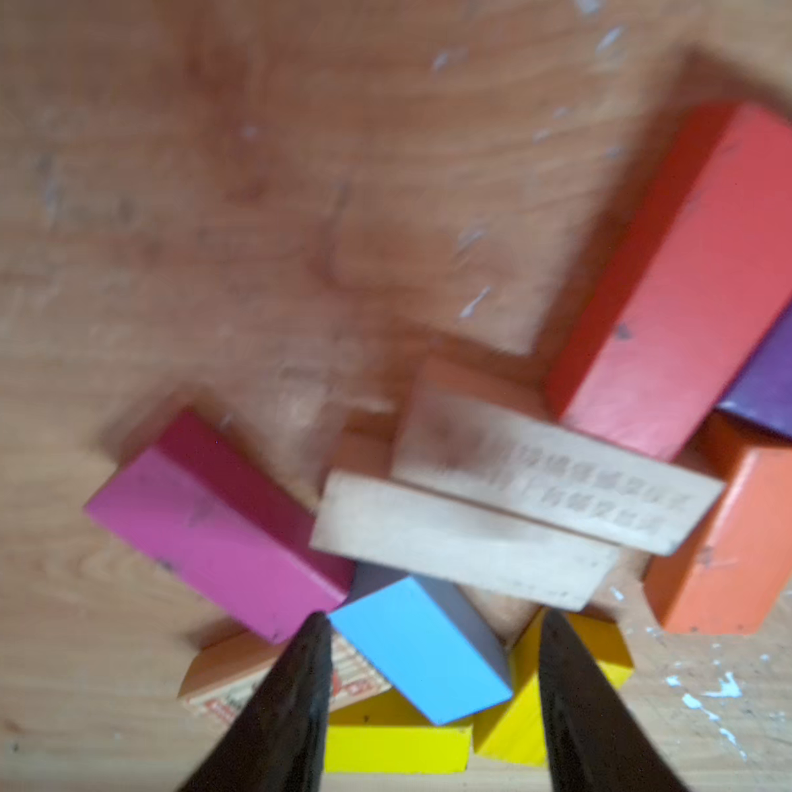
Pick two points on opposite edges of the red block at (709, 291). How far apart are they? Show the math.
Physical span ≈ 3.3 cm
Endpoints: (623, 243), (770, 325)
Span in the image = √((770 − 623)² + (325 − 243)²) = 168 px
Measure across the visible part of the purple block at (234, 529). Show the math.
Physical span ≈ 3.3 cm
Endpoints: (188, 585), (273, 483)
Span in the image = √((273 − 188)² + (585 − 483)²) = 133 px
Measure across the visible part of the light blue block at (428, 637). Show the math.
Physical span ≈ 3.2 cm
Endpoints: (387, 679), (466, 599)
Span in the image = √((466 − 387)² + (679 − 599)²) = 112 px
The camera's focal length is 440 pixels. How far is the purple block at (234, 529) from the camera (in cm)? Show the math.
Depth = focal length × physical span / span in the image = 440 × 3.3 / 133 = 10.9 cm
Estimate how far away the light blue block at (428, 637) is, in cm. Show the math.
Depth = focal length × physical span / span in the image = 440 × 3.2 / 112 = 12.6 cm
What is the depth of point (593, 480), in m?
0.104
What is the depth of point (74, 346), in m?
0.101
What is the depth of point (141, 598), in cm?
13.8
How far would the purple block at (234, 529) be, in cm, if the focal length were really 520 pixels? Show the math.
Depth = focal length × physical span / span in the image = 520 × 3.3 / 133 = 12.9 cm
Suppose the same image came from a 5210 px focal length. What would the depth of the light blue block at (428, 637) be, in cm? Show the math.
Depth = focal length × physical span / span in the image = 5210 × 3.2 / 112 = 148.9 cm
